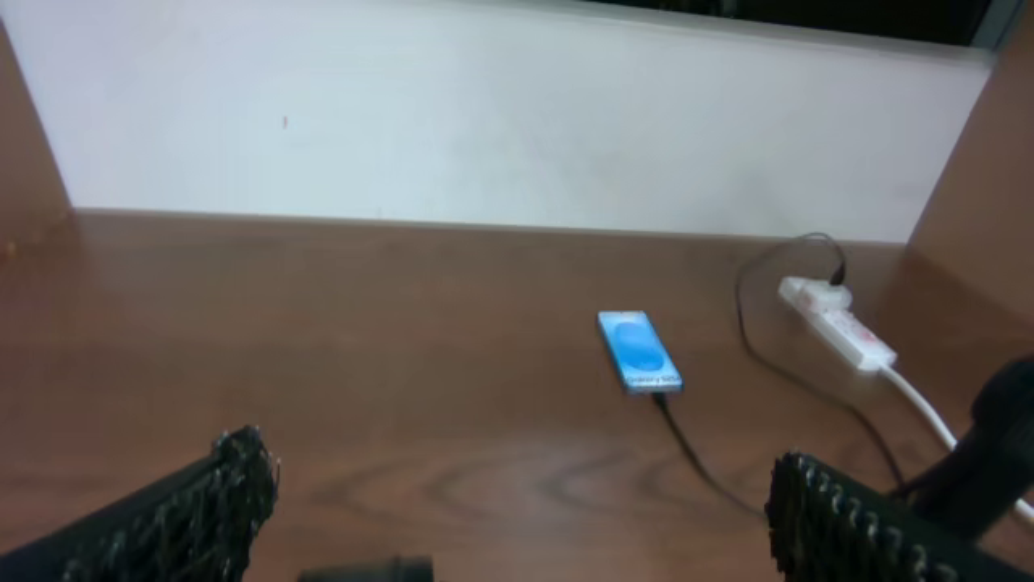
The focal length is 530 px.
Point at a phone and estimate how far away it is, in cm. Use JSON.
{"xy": [643, 364], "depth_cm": 65.9}
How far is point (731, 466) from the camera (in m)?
0.543
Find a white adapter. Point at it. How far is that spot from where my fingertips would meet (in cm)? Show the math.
Where the fingertips would meet: pixel (515, 477), depth ≈ 9.5 cm
White adapter: pixel (819, 299), depth ≈ 77.5 cm
Forward = object depth − fingertip depth = 77.5 − 9.5 = 68.0 cm
Right of the fingertips ≈ 44.5 cm
Down from the fingertips ≈ -2.2 cm
Straight-line distance = √(forward² + right² + down²) = √(68.0² + 44.5² + (-2.2)²) = 81.3 cm
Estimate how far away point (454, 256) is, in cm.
85.6
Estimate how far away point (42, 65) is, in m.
0.735
